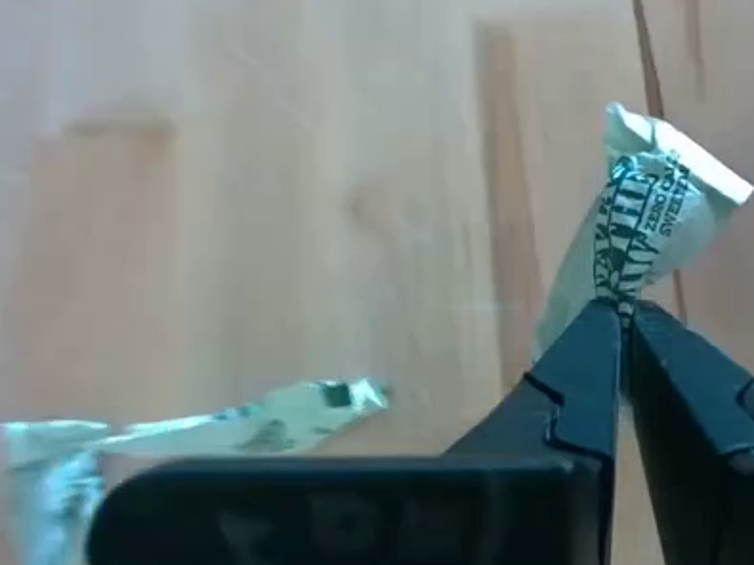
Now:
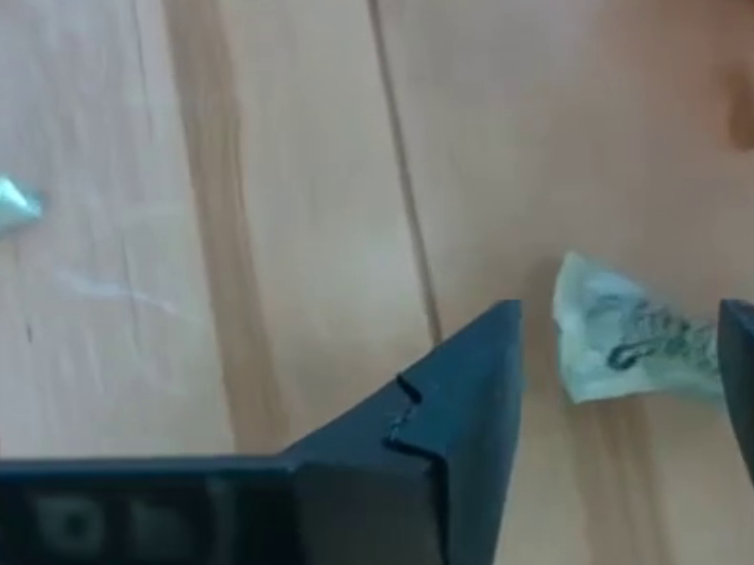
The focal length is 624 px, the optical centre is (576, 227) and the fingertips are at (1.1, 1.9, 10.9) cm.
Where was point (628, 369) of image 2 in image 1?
out of view
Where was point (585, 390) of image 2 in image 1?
out of view
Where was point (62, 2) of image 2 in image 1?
[412, 220]
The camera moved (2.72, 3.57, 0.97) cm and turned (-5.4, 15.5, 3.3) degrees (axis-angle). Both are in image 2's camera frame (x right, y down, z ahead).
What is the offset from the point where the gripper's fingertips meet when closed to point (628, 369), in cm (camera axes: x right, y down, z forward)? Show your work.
In image 1: out of view, so can't triangulate
Estimated depth ≈ 13.3 cm
Right of the camera = (x - centre x) * depth / focal length = (628 - 576) * 13.3 / 624 = 1.1 cm
Down from the camera = (y - centre y) * depth / focal length = (369 - 227) * 13.3 / 624 = 3.0 cm
From the fingertips = (right, down, depth) - fingertips = (1.1, 3.0, 13.3) - (1.1, 1.9, 10.9) = (0.0, 1.1, 2.4) cm
Would closing now pinch that exact spot? no
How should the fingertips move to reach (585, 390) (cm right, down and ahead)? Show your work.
In image 1: out of view, so can't triangulate
Estimated depth ≈ 13.0 cm
Right of the camera = (x - centre x) * depth / focal length = (585 - 576) * 13.0 / 624 = 0.2 cm
Down from the camera = (y - centre y) * depth / focal length = (390 - 227) * 13.0 / 624 = 3.4 cm
From the fingertips = (right, down, depth) - fingertips = (0.2, 3.4, 13.0) - (1.1, 1.9, 10.9) = (-0.9, 1.5, 2.1) cm
Would closing now pinch that exact spot? no
